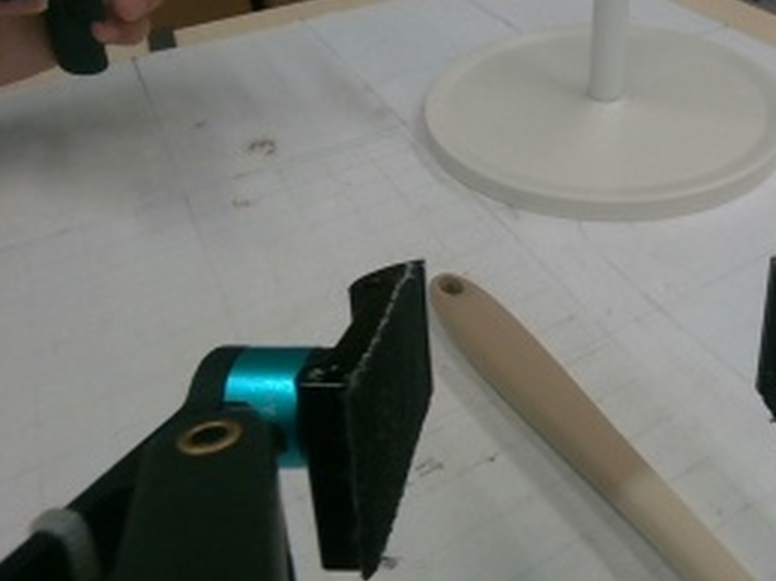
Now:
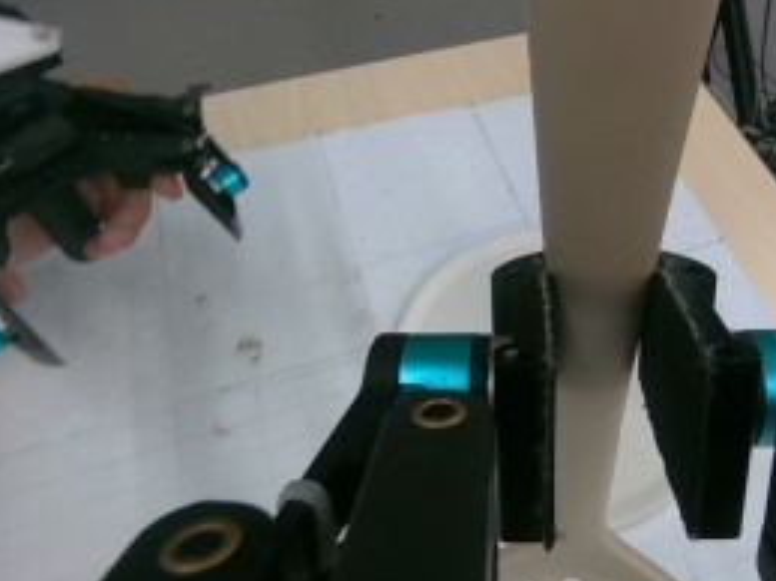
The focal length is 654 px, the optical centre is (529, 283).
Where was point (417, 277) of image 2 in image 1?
[432, 80]
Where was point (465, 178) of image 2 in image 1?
[460, 24]
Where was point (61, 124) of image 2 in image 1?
out of view
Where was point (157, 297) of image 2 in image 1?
[150, 130]
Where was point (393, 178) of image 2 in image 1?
[387, 32]
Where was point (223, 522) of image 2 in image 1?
on the gripper
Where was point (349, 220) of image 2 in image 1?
[349, 59]
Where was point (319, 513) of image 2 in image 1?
on the gripper
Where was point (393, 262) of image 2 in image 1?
[404, 76]
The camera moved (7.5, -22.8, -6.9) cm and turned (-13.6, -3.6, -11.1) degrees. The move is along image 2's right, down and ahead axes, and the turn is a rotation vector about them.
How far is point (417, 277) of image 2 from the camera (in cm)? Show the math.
In image 1: (432, 80)
Lens distortion: small
Corrected for the turn = (432, 80) rotated by (13.6, 3.6, 11.1) degrees = (526, -118)
Parallax in y = -118 − 277 = -395 px
Pixels from centre = -118 − 283 = -401 px
Depth = (focal length × move down − pixels from centre × move ahead) ÷ parallax = (654 × (-22.8) − (-401) × (-6.9)) ÷ (-395) = (-14911.2 − 2766.9) ÷ (-395) = -17678.1 ÷ (-395) = 44.8 cm
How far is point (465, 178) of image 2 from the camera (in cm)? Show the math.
In image 1: (460, 24)
Lens distortion: small
Corrected for the turn = (460, 24) rotated by (13.6, 3.6, 11.1) degrees = (569, -183)
Parallax in y = -183 − 178 = -361 px
Pixels from centre = -183 − 283 = -466 px
Depth = (focal length × move down − pixels from centre × move ahead) ÷ parallax = (654 × (-22.8) − (-466) × (-6.9)) ÷ (-361) = (-14911.2 − 3215.4) ÷ (-361) = -18126.6 ÷ (-361) = 50.2 cm
